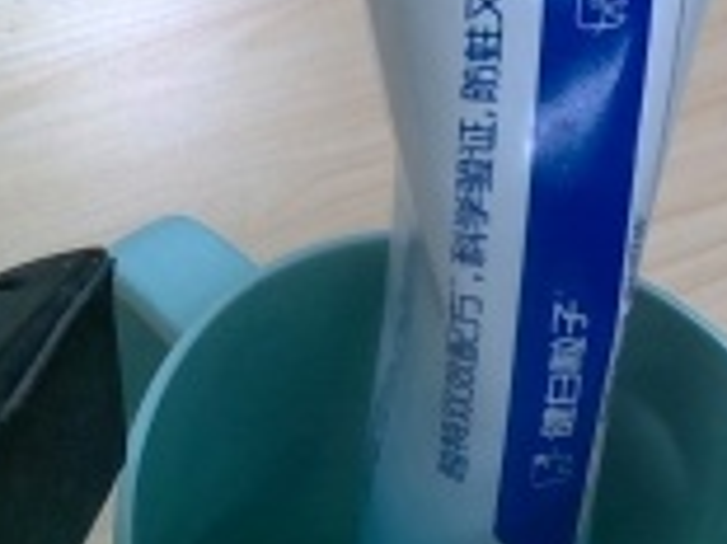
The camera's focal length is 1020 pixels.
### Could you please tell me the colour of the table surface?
Light wood, pale beige

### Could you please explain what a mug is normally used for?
It is normally used for holding drinks or other liquids.

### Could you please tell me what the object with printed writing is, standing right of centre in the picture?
It is a tube that looks like toothpaste.

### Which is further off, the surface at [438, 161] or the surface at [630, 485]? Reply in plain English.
Out of the surface at [438, 161] and the surface at [630, 485], the one further from the camera is the surface at [630, 485].

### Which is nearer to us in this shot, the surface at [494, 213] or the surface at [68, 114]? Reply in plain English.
Looking at the surface at [494, 213] and the surface at [68, 114], the camera sits closer to the surface at [494, 213].

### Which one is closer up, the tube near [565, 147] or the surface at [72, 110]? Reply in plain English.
For the tube near [565, 147] versus the surface at [72, 110], closer to the camera is the tube near [565, 147].

